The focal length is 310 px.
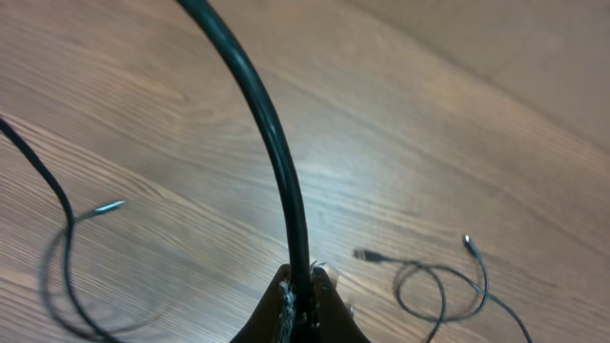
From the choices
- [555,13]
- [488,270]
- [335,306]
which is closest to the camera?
[335,306]

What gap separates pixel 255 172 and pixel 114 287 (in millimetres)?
226

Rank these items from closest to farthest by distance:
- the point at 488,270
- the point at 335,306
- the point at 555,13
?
1. the point at 335,306
2. the point at 555,13
3. the point at 488,270

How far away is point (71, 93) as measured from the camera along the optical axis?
398 mm

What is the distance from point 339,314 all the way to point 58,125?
0.469 meters

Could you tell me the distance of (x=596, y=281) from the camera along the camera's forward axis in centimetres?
50.4

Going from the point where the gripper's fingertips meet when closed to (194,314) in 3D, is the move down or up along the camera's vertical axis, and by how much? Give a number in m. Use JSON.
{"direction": "down", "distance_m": 0.150}

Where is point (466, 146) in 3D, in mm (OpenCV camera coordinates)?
(255, -41, 489)

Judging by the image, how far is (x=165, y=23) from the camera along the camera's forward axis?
1.406ft

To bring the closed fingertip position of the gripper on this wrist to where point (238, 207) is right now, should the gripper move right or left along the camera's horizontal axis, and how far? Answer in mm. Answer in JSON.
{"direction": "left", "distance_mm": 90}

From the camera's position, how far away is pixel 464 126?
0.493 metres

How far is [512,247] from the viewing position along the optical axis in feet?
1.589

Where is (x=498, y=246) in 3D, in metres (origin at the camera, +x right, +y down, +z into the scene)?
(0.302, 0.116, 0.481)

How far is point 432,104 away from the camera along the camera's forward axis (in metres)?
0.487

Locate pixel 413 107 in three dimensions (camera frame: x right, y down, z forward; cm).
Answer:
(16.7, -10.1, 48.1)

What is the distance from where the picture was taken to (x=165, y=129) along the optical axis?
0.414 meters

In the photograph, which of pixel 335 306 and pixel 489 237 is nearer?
pixel 335 306

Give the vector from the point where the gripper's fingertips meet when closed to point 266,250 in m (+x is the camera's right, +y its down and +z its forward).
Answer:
(-0.053, 0.072, 0.324)

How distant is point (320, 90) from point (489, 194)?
313 millimetres

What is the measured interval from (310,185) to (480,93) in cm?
32.4

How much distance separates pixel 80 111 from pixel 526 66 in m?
0.623

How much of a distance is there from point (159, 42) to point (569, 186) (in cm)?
68.3

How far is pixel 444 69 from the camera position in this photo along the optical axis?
1.634ft

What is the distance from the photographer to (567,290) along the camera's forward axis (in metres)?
0.494

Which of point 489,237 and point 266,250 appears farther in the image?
point 489,237

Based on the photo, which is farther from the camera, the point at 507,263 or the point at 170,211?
the point at 507,263

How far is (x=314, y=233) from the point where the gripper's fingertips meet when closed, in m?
0.342
